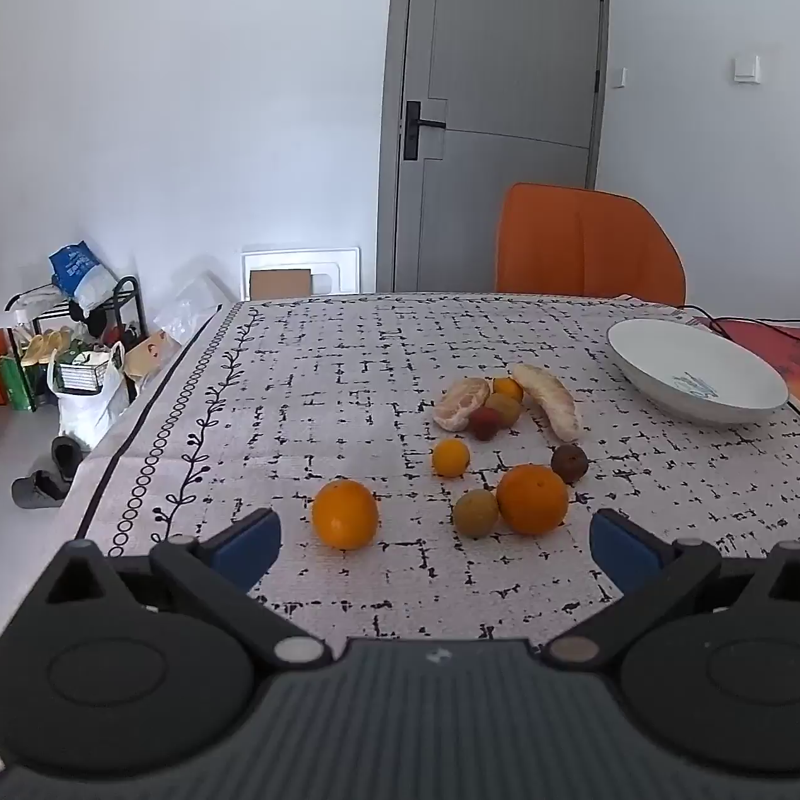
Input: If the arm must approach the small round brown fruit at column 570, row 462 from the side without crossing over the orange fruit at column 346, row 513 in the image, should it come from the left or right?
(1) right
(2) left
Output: (1) right
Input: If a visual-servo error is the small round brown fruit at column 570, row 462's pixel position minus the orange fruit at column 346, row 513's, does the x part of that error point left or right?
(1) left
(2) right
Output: (2) right
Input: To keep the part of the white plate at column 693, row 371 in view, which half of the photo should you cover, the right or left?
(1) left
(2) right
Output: (1) left
